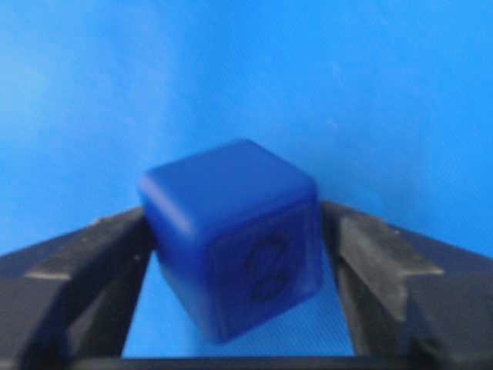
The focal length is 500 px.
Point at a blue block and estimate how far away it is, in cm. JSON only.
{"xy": [232, 247], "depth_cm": 11.3}
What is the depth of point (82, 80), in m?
0.207
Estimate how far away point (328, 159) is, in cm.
19.1
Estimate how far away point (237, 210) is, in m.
0.114
